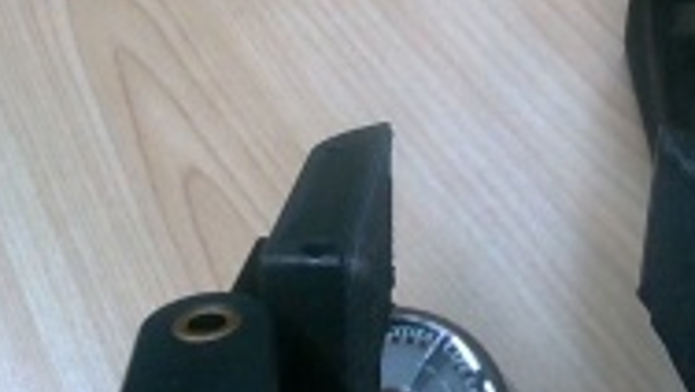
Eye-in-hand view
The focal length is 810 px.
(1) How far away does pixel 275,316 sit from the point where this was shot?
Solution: Roughly 7.6 cm.
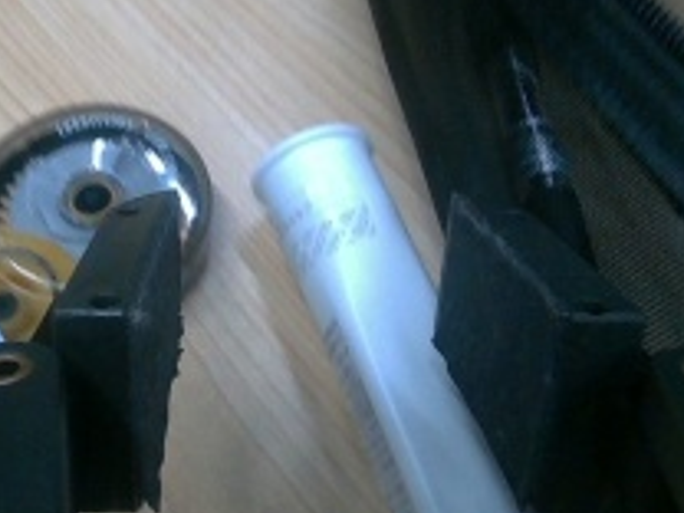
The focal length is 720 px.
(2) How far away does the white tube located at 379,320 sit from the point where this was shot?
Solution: Roughly 12.6 cm.
